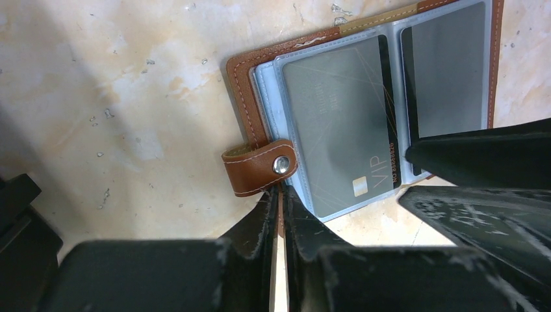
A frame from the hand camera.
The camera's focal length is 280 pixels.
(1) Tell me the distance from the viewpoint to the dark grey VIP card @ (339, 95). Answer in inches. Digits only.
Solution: 5.5
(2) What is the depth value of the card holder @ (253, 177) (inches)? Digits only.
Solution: 5.3
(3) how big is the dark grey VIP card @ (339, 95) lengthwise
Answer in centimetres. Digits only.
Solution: 8.7
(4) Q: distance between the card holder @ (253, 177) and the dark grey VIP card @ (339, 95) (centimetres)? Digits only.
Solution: 5.9
